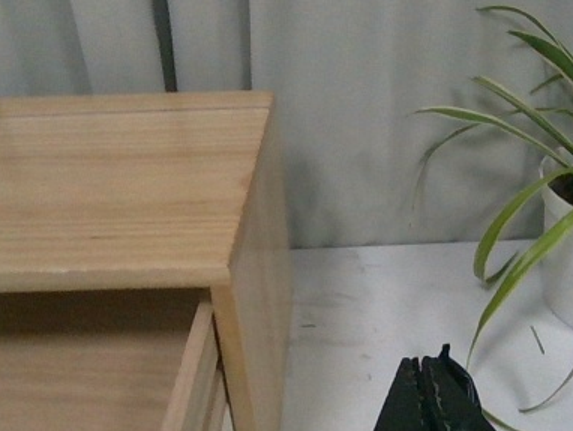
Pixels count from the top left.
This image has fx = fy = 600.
Q1. Depth reading at point (317,30)? No need to be exact. Tell me briefly.
A1. It's 528 millimeters away.

Q2. Say the depth of the cabinet at (62,183). No need to be exact. Tell me briefly.
A2. The camera is 368 millimeters from the cabinet at (62,183).

Q3. Give the depth of point (216,143) relative to the camera. No need to be exact. Tell me briefly.
A3. Depth: 413 millimeters.

Q4. Compute the depth of point (44,250) in camera coordinates. No need to be exact. Tell me briefly.
A4. Its depth is about 300 millimeters.

Q5. Identify whichever of point (210,114) and point (264,371) lies farther from the camera. Tell me briefly.
A5. Point (210,114) is further.

